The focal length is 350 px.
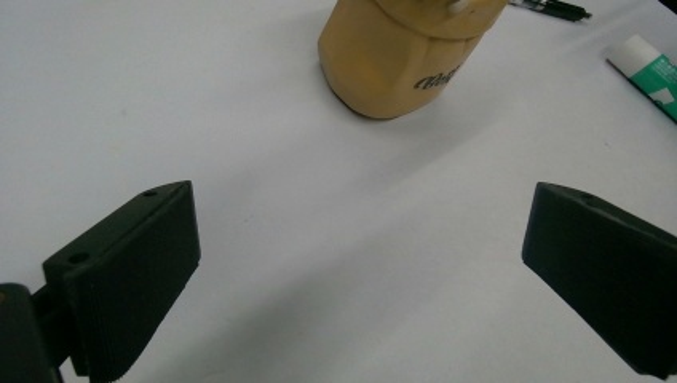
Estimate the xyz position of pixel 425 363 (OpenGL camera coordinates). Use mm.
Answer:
(37, -74, -148)

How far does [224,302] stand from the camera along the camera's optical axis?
0.138 metres

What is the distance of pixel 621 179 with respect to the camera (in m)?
0.239

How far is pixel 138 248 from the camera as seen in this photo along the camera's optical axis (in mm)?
67

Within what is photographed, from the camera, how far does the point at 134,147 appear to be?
0.517 ft

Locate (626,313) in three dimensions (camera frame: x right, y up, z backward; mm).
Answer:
(59, -25, -70)

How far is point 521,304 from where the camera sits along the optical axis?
173 mm

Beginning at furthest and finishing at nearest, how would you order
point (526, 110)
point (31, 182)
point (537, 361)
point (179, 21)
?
point (526, 110) > point (179, 21) > point (537, 361) > point (31, 182)

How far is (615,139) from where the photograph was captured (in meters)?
0.258

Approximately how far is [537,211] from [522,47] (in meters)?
0.247

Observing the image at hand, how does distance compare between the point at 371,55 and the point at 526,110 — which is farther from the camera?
the point at 526,110

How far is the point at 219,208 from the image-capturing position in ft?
0.509

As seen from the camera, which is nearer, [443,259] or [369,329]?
[369,329]

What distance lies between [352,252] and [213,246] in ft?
0.202

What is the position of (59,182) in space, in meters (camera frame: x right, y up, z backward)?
(-0.115, 0.004, -0.142)

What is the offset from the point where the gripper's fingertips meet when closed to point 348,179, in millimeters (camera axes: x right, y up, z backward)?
(-4, 8, -68)

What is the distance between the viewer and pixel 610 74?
29.8 cm

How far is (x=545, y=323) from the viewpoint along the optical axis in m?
0.172

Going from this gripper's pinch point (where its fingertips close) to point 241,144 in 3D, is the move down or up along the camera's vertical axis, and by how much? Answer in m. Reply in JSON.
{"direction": "up", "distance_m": 0.025}

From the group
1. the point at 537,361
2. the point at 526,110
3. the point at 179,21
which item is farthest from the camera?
the point at 526,110

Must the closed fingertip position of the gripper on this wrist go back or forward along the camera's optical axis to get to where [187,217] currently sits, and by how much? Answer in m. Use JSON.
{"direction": "back", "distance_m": 0.028}

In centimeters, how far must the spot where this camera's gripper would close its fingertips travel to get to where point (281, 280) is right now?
6.2

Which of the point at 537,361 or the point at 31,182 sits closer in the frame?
the point at 31,182

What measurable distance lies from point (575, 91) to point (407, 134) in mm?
168
